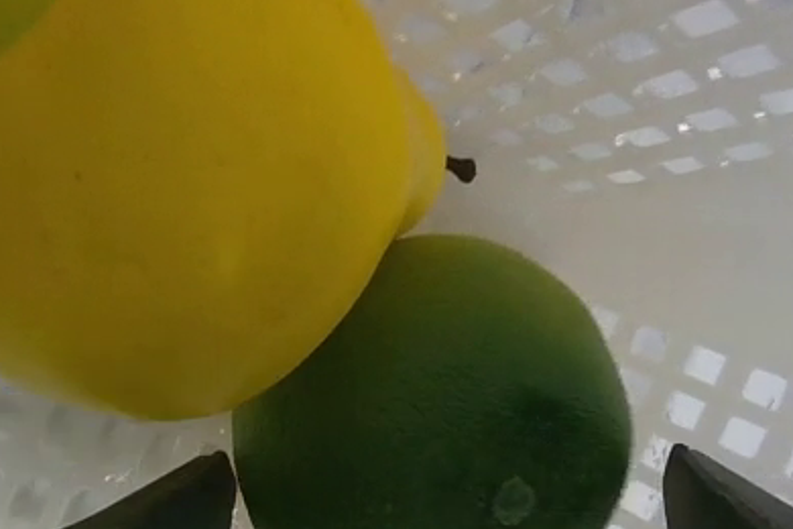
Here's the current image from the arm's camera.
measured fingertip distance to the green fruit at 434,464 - 2.9 cm
